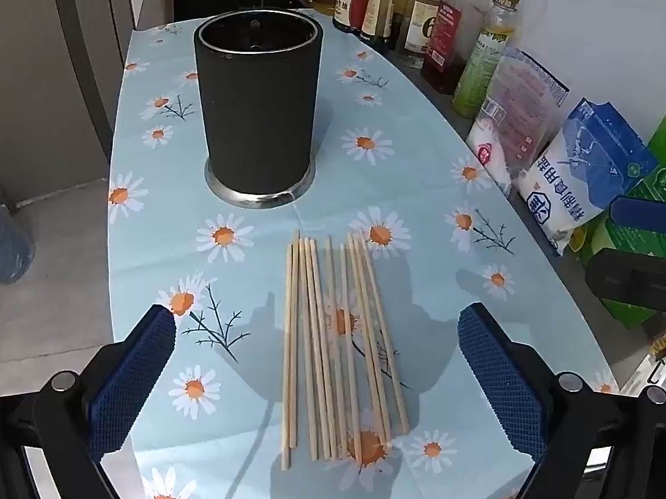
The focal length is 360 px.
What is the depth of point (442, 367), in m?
0.26
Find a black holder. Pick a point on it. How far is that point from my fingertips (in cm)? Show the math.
Where the fingertips would meet: pixel (319, 302), depth ≈ 13.1 cm
Black holder: pixel (259, 101), depth ≈ 26.5 cm
Forward = object depth − fingertip depth = 26.5 − 13.1 = 13.4 cm
Right of the fingertips ≈ -4.7 cm
Down from the fingertips ≈ -11.9 cm
Distance = √(forward² + right² + down²) = √(13.4² + (-4.7)² + (-11.9)²) = 18.5 cm
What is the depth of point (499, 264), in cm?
33.2
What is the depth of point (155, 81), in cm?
48.9
